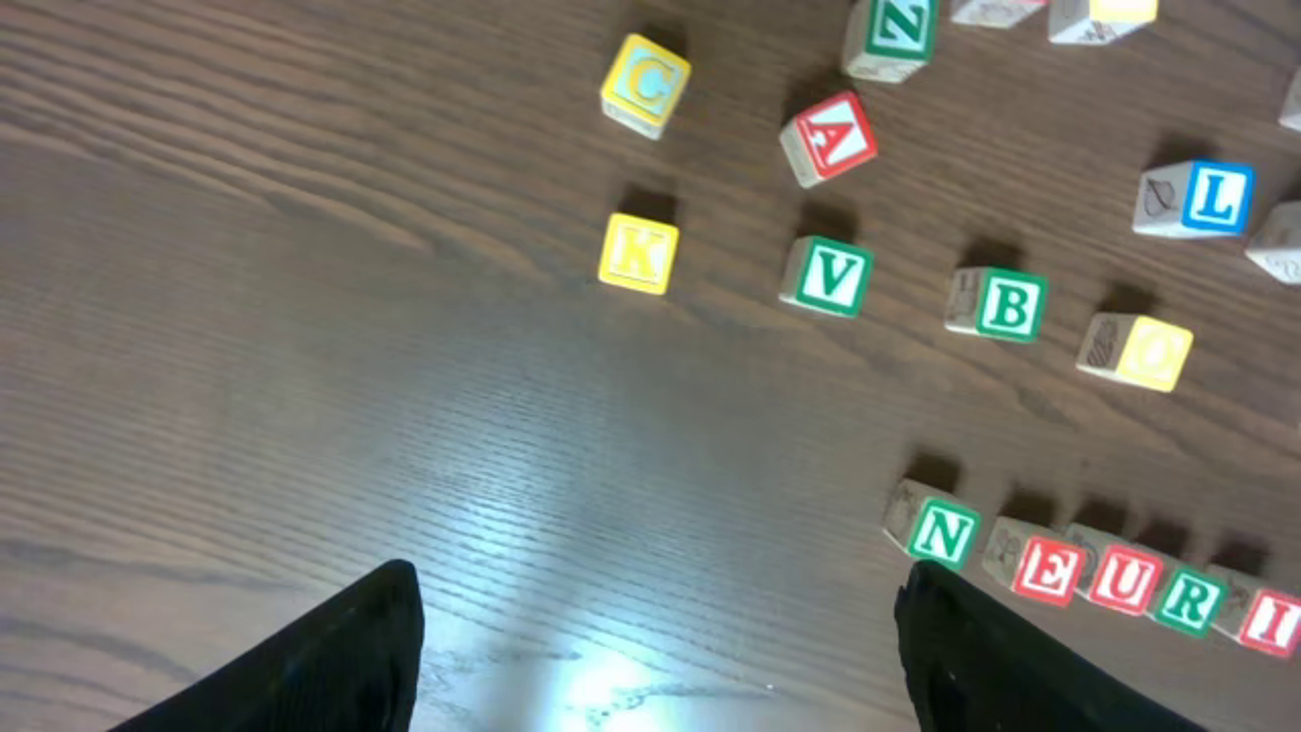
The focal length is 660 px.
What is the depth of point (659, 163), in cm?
31.3
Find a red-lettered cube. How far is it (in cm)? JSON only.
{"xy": [828, 143], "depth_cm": 28.5}
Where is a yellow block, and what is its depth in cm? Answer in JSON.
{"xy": [639, 253], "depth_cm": 28.8}
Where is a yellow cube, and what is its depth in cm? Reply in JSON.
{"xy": [647, 78], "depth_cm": 27.9}
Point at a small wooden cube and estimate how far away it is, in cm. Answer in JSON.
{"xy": [901, 53], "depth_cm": 28.2}
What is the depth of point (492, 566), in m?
0.333
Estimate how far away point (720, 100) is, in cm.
31.0
